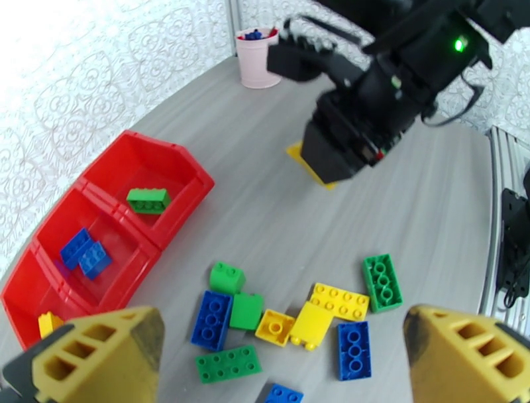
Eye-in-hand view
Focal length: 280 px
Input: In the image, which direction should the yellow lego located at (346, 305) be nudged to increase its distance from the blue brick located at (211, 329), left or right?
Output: right
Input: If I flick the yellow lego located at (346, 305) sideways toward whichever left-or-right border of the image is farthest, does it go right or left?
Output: left
